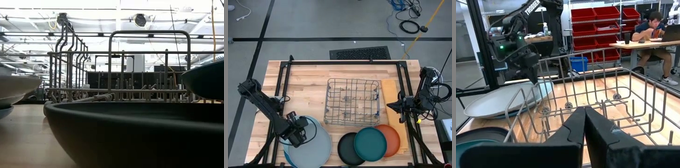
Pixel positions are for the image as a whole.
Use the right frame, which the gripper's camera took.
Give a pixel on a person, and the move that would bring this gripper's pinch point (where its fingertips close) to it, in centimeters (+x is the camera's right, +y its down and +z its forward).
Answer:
(651,35), offset (147.4, -88.4, 254.8)

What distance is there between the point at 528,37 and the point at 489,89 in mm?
1963

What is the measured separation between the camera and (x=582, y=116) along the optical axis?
0.280ft

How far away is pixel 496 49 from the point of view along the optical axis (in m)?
0.52

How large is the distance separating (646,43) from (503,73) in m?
2.38

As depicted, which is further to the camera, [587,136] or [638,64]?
[638,64]

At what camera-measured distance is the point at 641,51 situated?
8.171 feet

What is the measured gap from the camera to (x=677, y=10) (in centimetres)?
282.7

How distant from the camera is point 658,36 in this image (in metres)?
2.67

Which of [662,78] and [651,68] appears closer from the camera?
[662,78]

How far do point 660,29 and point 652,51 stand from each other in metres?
0.57

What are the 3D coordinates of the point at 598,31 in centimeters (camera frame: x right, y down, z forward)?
(71.7, -124.4, 354.5)

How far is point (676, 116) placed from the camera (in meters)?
0.42

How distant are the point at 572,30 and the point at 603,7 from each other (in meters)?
0.90

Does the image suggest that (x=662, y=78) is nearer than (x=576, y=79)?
No

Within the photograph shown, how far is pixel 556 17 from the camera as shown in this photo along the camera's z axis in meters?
0.71

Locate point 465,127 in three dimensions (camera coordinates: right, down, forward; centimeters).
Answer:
(-32.2, 13.7, 47.3)

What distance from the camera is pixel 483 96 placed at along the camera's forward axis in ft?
2.05
